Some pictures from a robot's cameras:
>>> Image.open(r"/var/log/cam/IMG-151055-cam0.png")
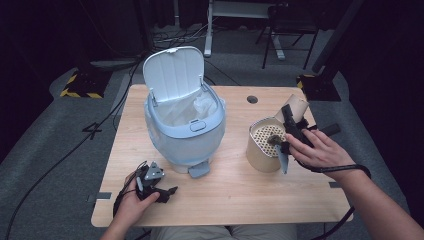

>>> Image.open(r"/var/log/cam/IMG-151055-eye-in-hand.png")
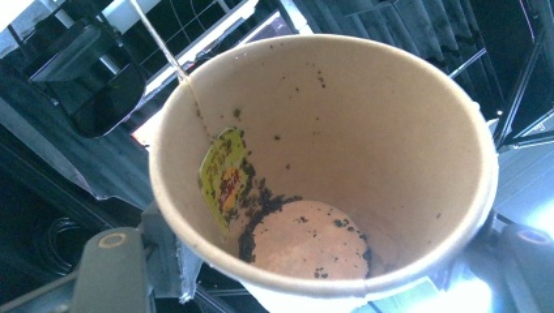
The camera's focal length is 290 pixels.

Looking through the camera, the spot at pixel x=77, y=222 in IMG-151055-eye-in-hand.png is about 1.199 m away.
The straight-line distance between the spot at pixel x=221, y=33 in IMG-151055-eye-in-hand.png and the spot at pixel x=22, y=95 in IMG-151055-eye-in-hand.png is 1.001 m.
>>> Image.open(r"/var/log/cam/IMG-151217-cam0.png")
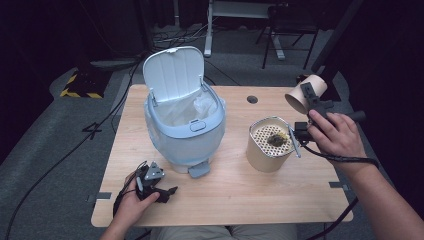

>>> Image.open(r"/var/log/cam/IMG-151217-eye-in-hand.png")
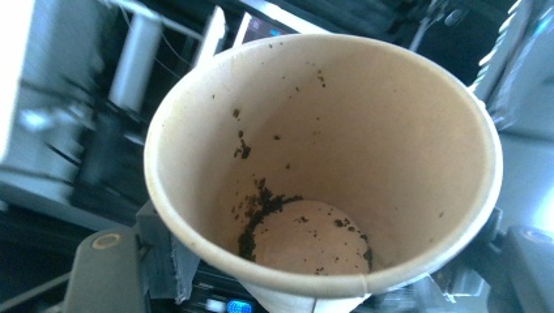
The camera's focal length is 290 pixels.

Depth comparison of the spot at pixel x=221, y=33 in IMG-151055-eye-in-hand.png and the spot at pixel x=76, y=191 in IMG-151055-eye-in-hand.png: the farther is the spot at pixel x=221, y=33 in IMG-151055-eye-in-hand.png.
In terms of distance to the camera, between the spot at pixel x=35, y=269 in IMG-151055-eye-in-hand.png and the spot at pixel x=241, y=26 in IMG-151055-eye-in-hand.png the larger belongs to the spot at pixel x=241, y=26 in IMG-151055-eye-in-hand.png.
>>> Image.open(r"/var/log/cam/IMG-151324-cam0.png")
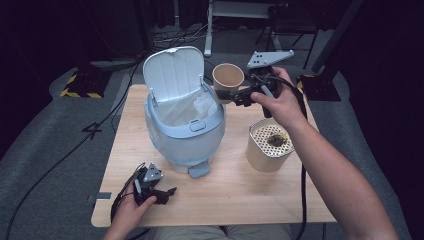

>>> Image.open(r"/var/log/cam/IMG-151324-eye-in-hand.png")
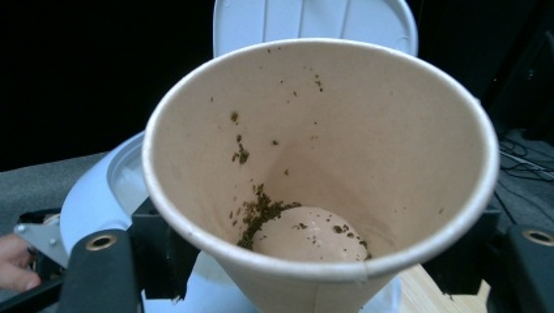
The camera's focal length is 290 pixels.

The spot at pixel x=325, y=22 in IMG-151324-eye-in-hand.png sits 0.177 m from the camera.
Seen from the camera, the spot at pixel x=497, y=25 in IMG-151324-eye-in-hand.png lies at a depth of 1.231 m.
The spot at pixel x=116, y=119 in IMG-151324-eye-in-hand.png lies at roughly 1.425 m from the camera.
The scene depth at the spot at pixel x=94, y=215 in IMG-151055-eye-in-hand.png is 1.190 m.
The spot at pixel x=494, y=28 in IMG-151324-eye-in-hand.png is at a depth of 1.237 m.
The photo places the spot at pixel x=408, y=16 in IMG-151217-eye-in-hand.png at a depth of 1.740 m.
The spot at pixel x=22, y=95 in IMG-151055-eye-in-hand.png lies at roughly 1.356 m from the camera.
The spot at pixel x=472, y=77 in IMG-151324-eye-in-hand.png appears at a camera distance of 1.385 m.
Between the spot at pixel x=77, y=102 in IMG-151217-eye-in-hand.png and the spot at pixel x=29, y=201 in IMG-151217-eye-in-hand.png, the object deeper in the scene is the spot at pixel x=77, y=102 in IMG-151217-eye-in-hand.png.
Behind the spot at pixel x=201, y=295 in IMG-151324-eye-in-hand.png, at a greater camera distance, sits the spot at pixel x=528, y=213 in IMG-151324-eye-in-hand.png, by 1.211 m.
